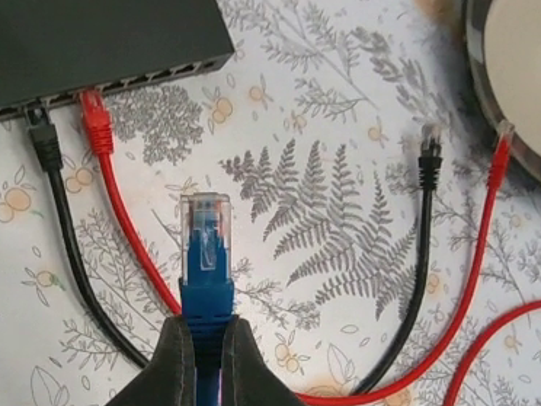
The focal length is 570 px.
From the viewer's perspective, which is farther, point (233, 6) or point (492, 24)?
point (492, 24)

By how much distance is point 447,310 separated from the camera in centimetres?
39.4

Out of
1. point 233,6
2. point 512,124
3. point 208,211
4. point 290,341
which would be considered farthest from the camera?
point 512,124

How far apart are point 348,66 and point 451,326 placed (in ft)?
0.613

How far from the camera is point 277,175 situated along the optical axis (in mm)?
355

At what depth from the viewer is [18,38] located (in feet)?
0.905

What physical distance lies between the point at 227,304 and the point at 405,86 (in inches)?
12.55

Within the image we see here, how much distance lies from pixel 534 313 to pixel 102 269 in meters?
0.316

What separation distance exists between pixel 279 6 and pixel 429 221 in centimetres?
17.1

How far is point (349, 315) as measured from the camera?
1.174 ft

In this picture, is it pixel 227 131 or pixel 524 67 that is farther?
pixel 524 67

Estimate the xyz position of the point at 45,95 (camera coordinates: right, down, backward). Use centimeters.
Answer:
(-11.1, -5.3, -27.8)

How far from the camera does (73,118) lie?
30.5 cm

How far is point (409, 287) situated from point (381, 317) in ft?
0.102

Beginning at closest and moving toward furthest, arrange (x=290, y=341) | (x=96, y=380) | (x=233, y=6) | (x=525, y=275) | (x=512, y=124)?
(x=96, y=380)
(x=290, y=341)
(x=233, y=6)
(x=512, y=124)
(x=525, y=275)

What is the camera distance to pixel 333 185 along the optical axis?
373mm

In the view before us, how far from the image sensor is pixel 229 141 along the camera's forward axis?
34.5cm

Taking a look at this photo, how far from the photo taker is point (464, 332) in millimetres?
396

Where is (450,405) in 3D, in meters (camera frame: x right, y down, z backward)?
(0.117, 0.132, -0.373)

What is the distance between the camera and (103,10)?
300mm

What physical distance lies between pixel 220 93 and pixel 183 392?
0.275 metres

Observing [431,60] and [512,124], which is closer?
[512,124]

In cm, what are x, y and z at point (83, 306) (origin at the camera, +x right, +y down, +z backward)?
(-9.7, 5.3, -28.6)
